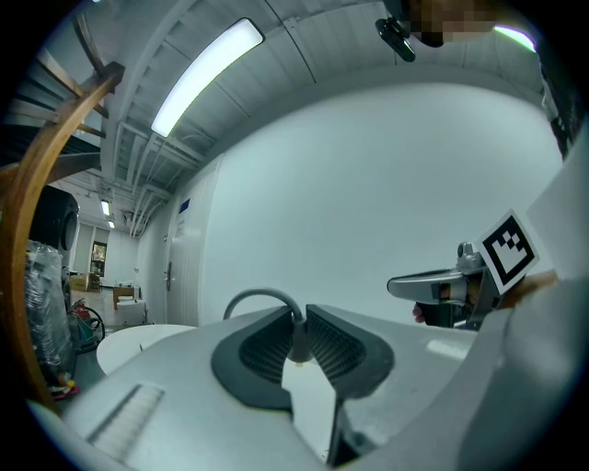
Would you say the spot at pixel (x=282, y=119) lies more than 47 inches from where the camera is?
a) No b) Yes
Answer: a)
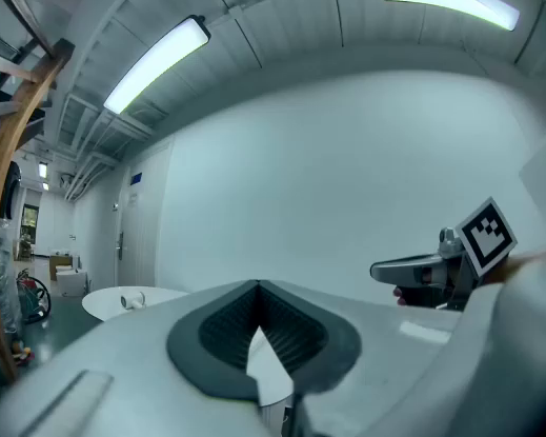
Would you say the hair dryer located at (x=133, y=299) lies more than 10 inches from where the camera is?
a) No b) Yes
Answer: b)
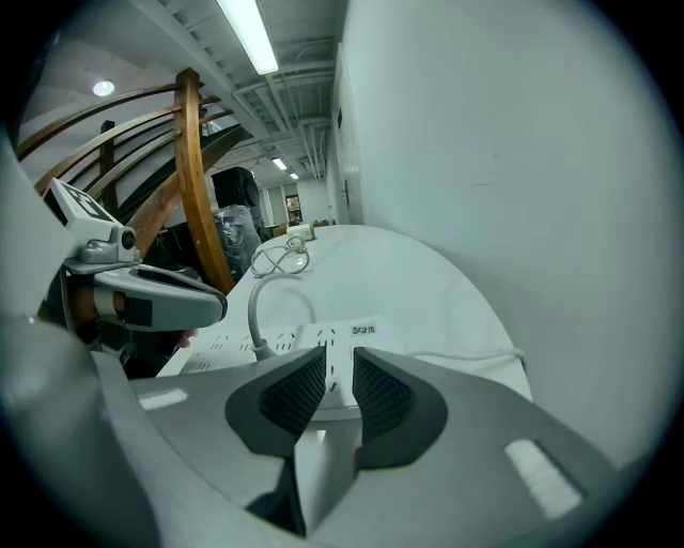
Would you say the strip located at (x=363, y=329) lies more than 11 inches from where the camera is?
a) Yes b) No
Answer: b)
